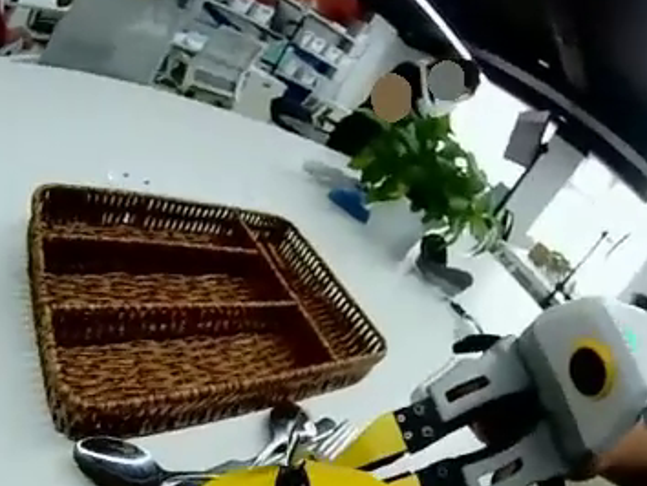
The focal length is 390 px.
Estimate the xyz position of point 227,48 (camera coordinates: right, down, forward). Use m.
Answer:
(-0.714, -1.601, 2.760)

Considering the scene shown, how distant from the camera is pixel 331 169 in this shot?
115.6cm

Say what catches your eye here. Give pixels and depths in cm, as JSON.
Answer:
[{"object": "potted plant", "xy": [434, 181], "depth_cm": 77.9}, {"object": "spoon", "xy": [125, 464], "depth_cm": 19.4}, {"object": "basket", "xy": [200, 331], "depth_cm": 34.0}]

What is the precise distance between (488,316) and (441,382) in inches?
36.67

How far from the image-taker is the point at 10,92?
1.694 feet

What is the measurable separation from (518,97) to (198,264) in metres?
6.13

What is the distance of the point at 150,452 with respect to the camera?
0.22 metres

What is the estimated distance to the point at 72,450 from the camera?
187 mm

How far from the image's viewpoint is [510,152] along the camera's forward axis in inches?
85.27

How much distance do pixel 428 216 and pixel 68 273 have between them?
0.70m

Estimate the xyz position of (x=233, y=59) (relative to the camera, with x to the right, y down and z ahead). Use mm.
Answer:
(-691, -1543, 2864)

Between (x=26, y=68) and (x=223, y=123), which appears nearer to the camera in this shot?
(x=26, y=68)

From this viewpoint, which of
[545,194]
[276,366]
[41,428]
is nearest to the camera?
[41,428]

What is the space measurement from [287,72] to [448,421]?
19.778 feet

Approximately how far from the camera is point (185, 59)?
8.899 ft

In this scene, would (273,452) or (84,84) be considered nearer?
(273,452)

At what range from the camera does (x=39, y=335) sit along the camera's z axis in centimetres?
22.5

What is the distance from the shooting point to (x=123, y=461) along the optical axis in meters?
0.20
